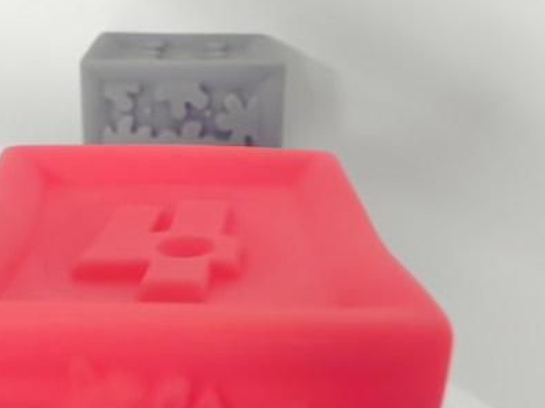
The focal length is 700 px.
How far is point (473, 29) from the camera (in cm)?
23.4
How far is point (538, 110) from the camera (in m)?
0.242
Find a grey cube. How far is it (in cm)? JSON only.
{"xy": [153, 87], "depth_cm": 18.8}
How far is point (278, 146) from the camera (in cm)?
19.2
